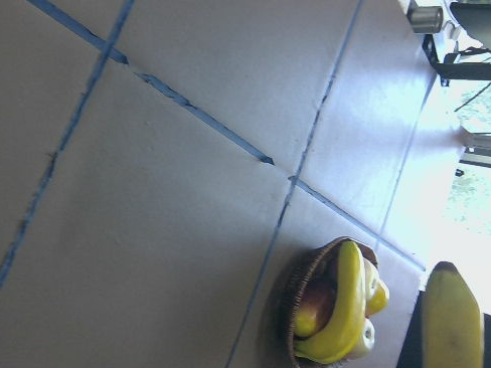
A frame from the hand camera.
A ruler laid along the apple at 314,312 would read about 3.8 inches.
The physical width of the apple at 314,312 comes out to 1.9 inches.
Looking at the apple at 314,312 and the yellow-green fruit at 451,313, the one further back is the apple.
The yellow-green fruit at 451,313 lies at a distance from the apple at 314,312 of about 18.3 inches.
